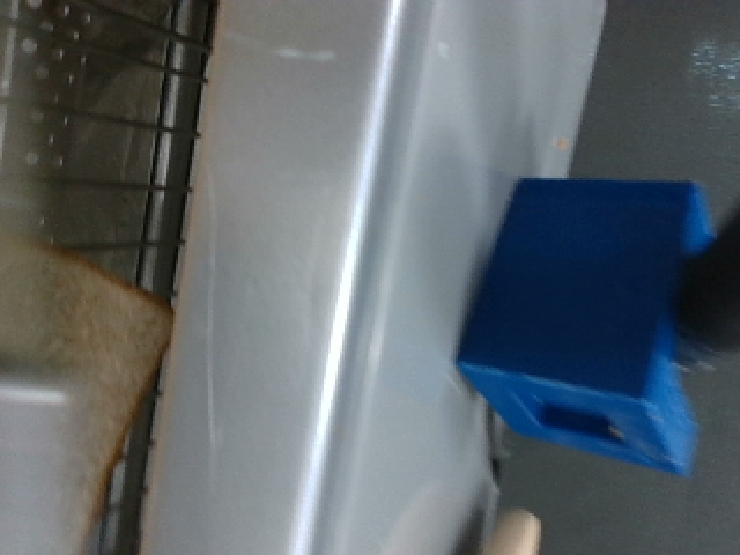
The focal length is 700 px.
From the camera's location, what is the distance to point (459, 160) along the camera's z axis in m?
0.12

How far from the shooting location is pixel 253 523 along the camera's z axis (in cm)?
9.8

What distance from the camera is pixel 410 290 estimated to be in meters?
0.12

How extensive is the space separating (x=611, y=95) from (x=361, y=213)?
343 mm

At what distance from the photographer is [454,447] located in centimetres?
17.1

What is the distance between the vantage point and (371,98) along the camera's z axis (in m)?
0.09

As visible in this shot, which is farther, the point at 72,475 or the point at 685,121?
the point at 685,121

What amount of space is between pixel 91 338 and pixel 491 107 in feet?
0.40

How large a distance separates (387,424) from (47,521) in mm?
120

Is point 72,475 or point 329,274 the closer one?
point 329,274

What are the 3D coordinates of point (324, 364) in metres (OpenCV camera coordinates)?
(-0.008, 0.012, 0.097)

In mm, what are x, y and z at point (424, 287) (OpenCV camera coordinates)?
(8, 2, 122)

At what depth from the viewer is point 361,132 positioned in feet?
0.31

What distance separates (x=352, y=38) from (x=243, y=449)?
0.06 metres

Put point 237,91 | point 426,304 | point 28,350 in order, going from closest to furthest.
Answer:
point 237,91 → point 426,304 → point 28,350

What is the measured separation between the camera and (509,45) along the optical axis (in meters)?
0.14

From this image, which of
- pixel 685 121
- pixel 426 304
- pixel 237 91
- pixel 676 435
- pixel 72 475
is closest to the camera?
pixel 237 91

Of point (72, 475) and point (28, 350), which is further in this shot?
point (72, 475)

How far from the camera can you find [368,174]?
96 millimetres

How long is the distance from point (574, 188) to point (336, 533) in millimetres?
94

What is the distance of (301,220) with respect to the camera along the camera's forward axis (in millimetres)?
95

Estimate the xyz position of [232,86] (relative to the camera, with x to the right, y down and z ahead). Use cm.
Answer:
(-2.0, -2.5, 9.4)
